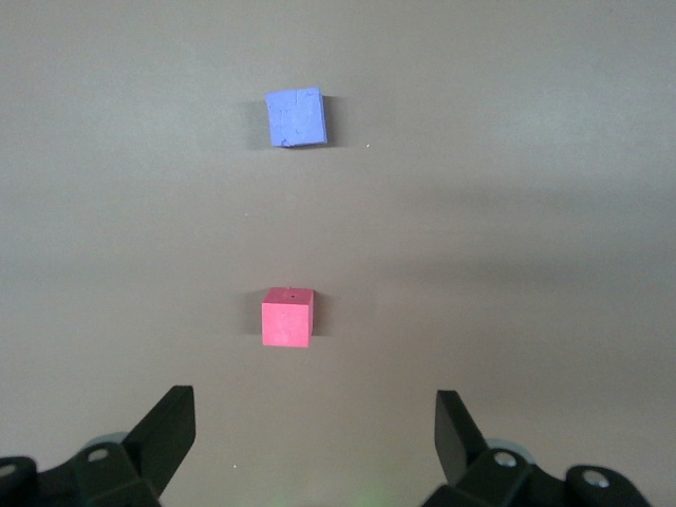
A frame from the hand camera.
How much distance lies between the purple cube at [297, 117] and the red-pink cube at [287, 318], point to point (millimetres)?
About 243 mm
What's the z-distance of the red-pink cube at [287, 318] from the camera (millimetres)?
About 521 mm
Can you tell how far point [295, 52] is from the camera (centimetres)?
About 49.5 cm
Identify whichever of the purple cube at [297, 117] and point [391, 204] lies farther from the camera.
Point [391, 204]
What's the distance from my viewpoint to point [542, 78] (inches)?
About 19.5 in
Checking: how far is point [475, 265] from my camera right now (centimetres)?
About 55.6 cm
